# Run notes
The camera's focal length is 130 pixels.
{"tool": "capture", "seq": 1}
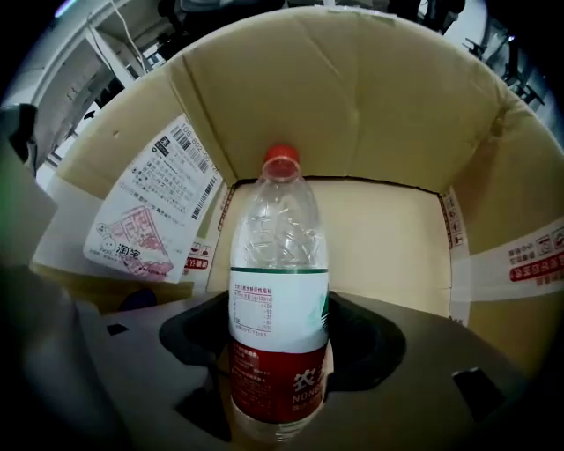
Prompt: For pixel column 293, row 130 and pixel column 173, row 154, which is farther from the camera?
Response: Pixel column 293, row 130.

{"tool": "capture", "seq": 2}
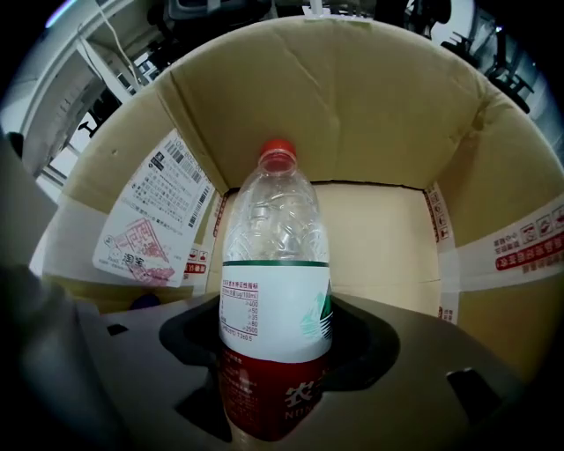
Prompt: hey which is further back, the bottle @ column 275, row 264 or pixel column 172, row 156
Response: The more distant is pixel column 172, row 156.

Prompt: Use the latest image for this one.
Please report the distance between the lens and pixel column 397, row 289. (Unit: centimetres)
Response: Around 9.8 centimeters.

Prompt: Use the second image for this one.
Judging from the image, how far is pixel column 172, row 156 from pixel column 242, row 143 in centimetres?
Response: It comes to 6.1 centimeters.

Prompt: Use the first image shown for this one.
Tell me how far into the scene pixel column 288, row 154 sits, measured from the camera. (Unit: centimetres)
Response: Looks like 9.6 centimeters.

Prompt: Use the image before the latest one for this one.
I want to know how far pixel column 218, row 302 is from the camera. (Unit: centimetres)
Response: Around 6.3 centimeters.

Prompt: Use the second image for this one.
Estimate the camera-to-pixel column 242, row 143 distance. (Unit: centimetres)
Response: Roughly 11.0 centimeters from the viewpoint.

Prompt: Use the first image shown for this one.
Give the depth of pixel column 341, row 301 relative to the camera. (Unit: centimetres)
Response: It's about 6.3 centimeters away.

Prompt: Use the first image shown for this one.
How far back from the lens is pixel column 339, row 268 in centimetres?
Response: Looks like 10.9 centimeters.

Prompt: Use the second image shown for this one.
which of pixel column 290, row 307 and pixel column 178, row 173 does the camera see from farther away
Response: I think pixel column 178, row 173.

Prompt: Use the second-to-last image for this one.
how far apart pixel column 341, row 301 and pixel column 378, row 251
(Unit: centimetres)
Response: My estimate is 7.5 centimeters.

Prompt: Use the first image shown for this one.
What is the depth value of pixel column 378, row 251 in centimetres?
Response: Close to 10.7 centimeters.

